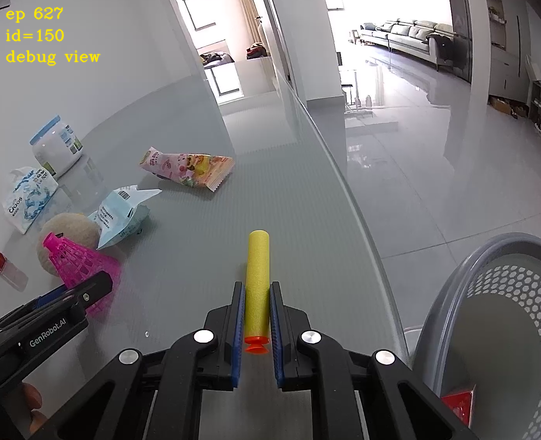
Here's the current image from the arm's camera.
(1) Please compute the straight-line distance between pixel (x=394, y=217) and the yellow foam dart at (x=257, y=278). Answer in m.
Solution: 1.107m
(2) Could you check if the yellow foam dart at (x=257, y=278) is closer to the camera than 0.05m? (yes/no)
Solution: no
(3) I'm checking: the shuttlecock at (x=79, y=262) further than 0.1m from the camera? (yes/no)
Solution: yes
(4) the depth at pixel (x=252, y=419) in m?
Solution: 0.091m
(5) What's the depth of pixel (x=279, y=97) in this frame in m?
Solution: 0.370m
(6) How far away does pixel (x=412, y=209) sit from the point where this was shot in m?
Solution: 1.055m
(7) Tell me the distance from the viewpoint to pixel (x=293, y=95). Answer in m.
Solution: 0.364m
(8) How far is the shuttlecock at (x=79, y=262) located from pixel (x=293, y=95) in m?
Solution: 0.379m
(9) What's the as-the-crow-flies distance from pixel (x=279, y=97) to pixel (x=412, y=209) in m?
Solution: 0.988m
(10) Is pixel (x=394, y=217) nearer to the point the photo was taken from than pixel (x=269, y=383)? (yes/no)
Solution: no
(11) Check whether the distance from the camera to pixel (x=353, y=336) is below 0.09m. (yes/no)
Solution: no
